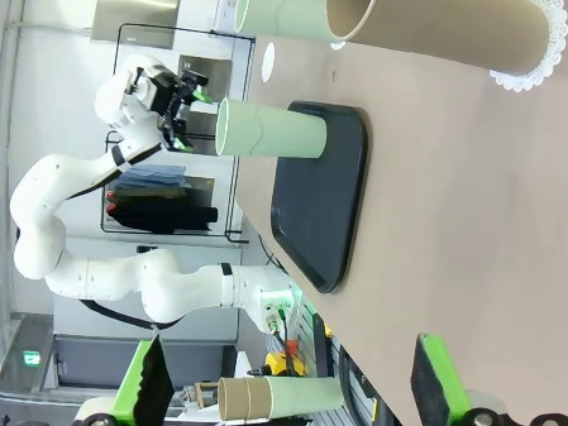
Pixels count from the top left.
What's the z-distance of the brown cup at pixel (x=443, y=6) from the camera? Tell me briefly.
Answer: The camera is 25.4cm from the brown cup at pixel (x=443, y=6).
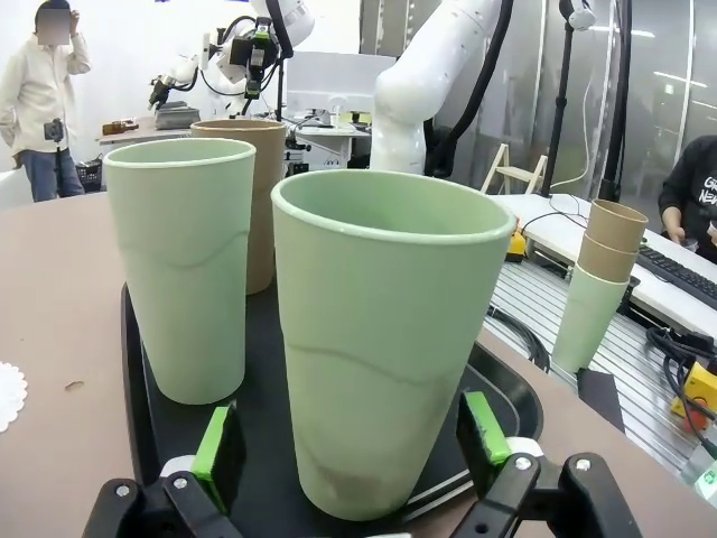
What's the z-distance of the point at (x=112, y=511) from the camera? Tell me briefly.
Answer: The camera is 7.4cm from the point at (x=112, y=511).
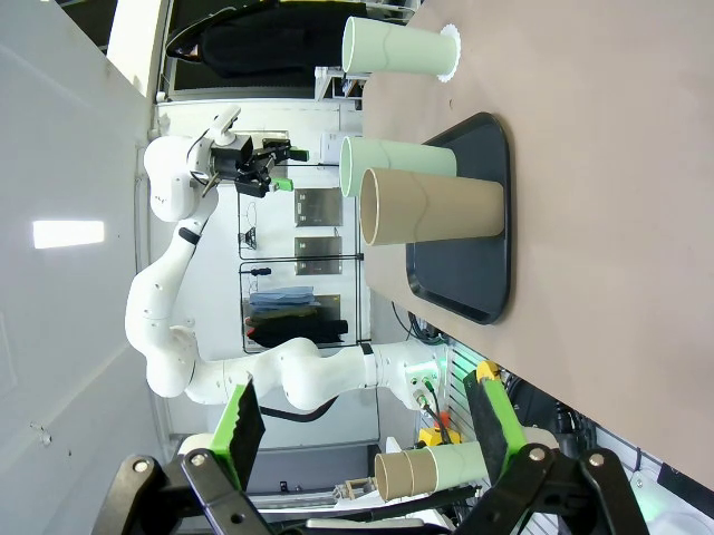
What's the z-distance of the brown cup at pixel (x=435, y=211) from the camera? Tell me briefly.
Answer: The camera is 41.3cm from the brown cup at pixel (x=435, y=211).
